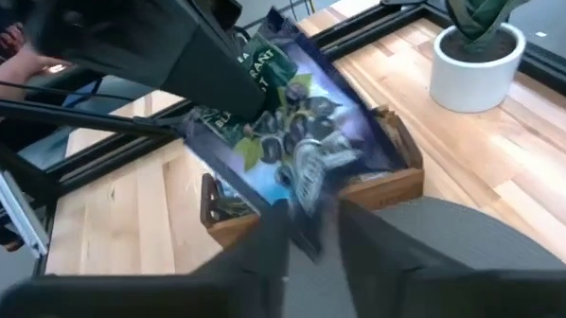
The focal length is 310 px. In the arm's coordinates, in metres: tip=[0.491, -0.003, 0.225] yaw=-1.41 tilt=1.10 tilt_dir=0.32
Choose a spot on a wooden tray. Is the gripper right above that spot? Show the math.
Wooden tray: pixel (381, 191)
Where the gripper would land: (315, 211)
Gap right in the picture ≈ 0.037 m
Gap up in the picture ≈ 0.132 m
Picture right, in the arm's axes = (cos(yaw), sin(yaw)) = (cos(-1.41), sin(-1.41)) = (0.160, -0.987)
Picture up, in the arm's axes = (-sin(yaw), cos(yaw)) = (0.987, 0.160)
Move = gap right × picture right + gap up × picture up = 0.037 × (0.160, -0.987) + 0.132 × (0.987, 0.160) = (0.136, -0.015) m
Target = tip + move = (0.491, -0.003) + (0.136, -0.015) = (0.627, -0.018) m
Length of the move = √(0.136² + (-0.015)²) = 0.137 m
Lined up (within 0.02 m)? 0.137 ≥ 0.02, so no
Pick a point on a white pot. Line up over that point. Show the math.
White pot: pixel (468, 85)
Where the gripper would land: (315, 211)
Gap right in the picture ≈ 0.164 m
Gap up in the picture ≈ 0.252 m
Picture right, in the arm's axes = (cos(yaw), sin(yaw)) = (cos(-1.41), sin(-1.41)) = (0.160, -0.987)
Picture up, in the arm's axes = (-sin(yaw), cos(yaw)) = (0.987, 0.160)
Move = gap right × picture right + gap up × picture up = 0.164 × (0.160, -0.987) + 0.252 × (0.987, 0.160) = (0.275, -0.122) m
Target = tip + move = (0.491, -0.003) + (0.275, -0.122) = (0.766, -0.125) m
Length of the move = √(0.275² + (-0.122)²) = 0.301 m
Lined up before moving (within 0.02 m)? 0.301 ≥ 0.02, so no
